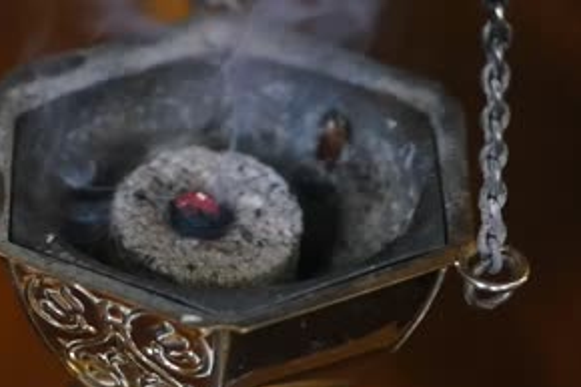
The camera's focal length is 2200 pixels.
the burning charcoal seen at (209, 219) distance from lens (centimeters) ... 42
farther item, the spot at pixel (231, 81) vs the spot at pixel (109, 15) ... spot at pixel (109, 15)
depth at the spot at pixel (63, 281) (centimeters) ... 39
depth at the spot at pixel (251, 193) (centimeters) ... 43
